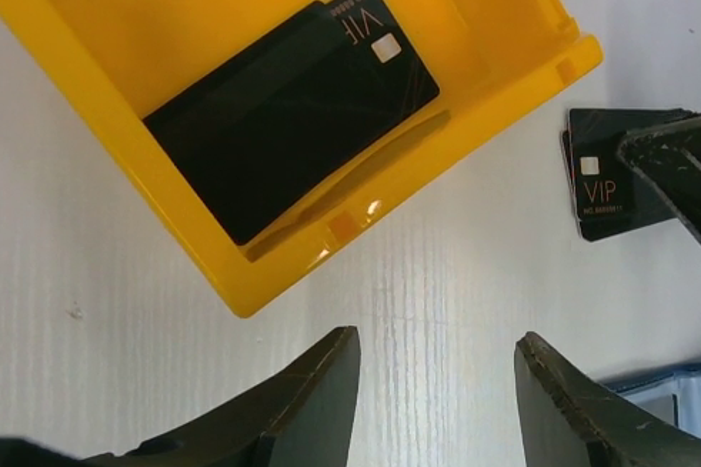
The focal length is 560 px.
- the black credit card at (287, 110) L-R distance from jaws: 0.056 m left.
- forward gap from the gripper tips along the gripper's axis to the black credit card at (287, 110): 0.100 m.
